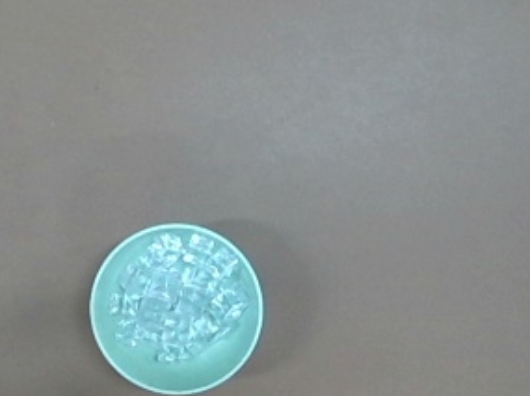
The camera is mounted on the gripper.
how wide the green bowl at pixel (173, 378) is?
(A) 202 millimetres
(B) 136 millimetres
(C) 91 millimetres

B

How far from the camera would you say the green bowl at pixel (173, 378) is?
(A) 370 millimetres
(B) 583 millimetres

B

